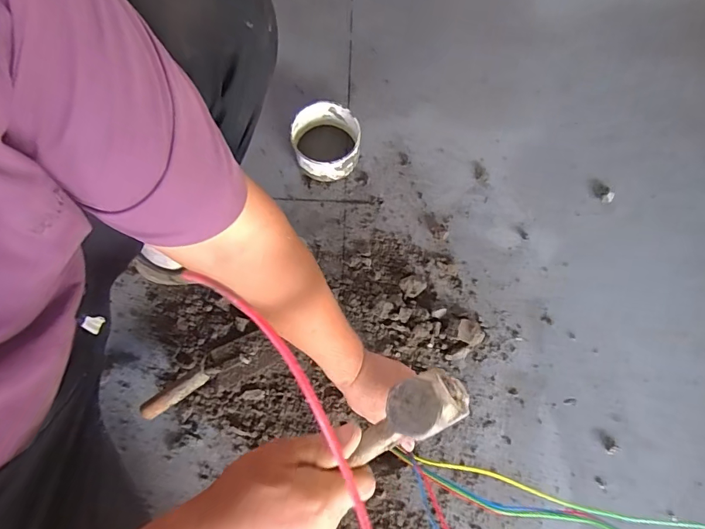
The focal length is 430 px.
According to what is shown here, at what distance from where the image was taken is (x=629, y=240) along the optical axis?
0.73 meters

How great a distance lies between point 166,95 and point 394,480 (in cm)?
58.3

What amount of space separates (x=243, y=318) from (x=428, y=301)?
28.9cm

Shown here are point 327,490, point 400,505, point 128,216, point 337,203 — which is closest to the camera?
point 128,216

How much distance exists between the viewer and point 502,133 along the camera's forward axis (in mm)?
768

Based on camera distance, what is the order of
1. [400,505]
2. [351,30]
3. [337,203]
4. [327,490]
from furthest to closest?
[351,30], [337,203], [400,505], [327,490]

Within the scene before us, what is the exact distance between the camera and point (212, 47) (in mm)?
299

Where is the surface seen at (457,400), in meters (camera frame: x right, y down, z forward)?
(0.075, 0.097, 0.307)

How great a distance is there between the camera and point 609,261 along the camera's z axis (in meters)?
0.72

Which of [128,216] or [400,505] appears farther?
[400,505]

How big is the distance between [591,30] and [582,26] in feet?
0.06

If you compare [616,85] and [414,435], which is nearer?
[414,435]

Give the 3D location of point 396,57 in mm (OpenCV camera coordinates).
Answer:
(80, -379, 788)

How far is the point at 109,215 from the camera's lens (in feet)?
0.90

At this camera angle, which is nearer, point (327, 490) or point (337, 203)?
point (327, 490)

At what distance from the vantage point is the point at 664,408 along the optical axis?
667 millimetres

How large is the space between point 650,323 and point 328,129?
627mm

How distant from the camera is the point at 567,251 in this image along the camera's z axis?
2.379 feet

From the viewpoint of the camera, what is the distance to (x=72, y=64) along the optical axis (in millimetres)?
209

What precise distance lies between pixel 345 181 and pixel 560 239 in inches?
14.80

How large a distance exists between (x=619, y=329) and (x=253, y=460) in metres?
0.63

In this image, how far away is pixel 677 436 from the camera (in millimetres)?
662

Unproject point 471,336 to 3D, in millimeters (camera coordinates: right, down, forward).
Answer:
(183, 111, 661)
